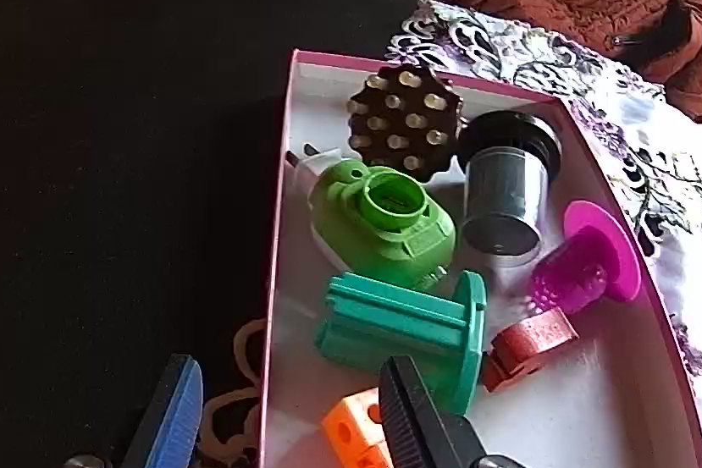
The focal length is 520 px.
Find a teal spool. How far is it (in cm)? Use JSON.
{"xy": [403, 325], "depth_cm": 18.1}
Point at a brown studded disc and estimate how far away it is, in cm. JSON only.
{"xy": [403, 121], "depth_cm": 25.8}
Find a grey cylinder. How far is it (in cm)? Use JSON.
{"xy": [509, 180], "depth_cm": 23.0}
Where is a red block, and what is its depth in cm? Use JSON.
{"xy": [534, 345], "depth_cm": 18.1}
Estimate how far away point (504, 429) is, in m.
0.191
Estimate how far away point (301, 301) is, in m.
0.222
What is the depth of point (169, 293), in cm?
22.3
